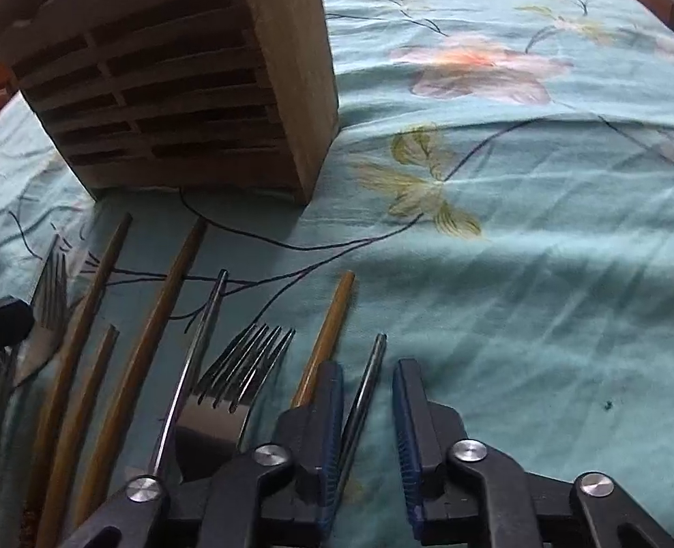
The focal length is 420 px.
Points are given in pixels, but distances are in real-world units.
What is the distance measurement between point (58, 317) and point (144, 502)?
0.142m

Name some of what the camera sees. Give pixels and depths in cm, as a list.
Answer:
- teal floral tablecloth (593, 221): 14.1 cm
- fork (236, 378): 12.9 cm
- wooden chopstick (330, 330): 13.8 cm

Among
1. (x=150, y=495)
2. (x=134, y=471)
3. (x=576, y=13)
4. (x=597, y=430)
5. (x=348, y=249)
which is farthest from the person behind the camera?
(x=576, y=13)

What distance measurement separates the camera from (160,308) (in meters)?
0.157

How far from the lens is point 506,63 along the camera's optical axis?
218 millimetres

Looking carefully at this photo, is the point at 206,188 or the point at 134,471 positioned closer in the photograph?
the point at 134,471

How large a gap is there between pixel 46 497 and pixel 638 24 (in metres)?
0.482

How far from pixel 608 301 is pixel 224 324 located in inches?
5.38

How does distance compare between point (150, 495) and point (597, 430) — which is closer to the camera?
point (150, 495)

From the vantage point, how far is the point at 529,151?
16.9cm

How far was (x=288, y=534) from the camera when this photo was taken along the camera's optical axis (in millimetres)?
67

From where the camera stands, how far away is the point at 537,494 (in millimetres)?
69

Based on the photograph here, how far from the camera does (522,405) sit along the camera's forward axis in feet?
0.366

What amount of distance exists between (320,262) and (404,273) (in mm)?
32

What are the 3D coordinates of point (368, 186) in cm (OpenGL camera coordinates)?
(1.3, 3.7, -17.5)

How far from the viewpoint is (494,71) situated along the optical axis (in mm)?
212

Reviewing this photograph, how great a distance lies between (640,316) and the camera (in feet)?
0.382

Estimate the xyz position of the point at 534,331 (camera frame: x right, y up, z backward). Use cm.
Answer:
(6.3, -1.9, -12.4)
